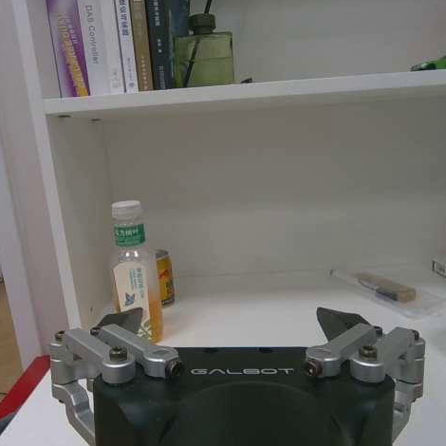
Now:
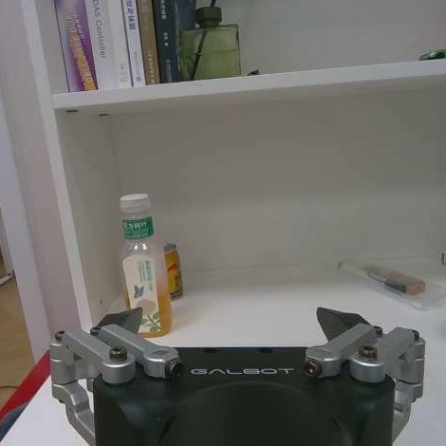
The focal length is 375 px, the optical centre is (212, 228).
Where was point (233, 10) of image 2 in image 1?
[227, 18]
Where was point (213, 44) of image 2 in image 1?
[207, 51]
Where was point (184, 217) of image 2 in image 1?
[176, 223]
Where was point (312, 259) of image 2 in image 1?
[304, 266]
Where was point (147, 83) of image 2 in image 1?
[140, 89]
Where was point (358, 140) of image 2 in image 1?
[350, 148]
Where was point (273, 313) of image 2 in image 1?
[265, 321]
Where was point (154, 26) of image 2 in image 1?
[147, 32]
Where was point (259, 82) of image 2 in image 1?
[254, 89]
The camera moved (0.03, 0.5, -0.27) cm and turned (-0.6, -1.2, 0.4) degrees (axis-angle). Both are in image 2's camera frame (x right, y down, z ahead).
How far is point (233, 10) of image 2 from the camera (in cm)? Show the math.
Same point in image 1: (227, 18)
Lens distortion: small
With the camera's turn undone = (227, 18) rotated by (0.6, 1.2, -0.4) degrees = (233, 12)
Disparity in y = 12 - 10 = 2 px, too small to triangulate
Depth ~ 66.1 cm
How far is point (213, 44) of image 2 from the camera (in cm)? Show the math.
Same point in image 1: (207, 51)
Lens distortion: small
With the camera's turn undone = (207, 51) rotated by (0.6, 1.2, -0.4) degrees = (214, 46)
Disparity in y = 46 - 44 = 2 px, too small to triangulate
Depth ~ 56.2 cm
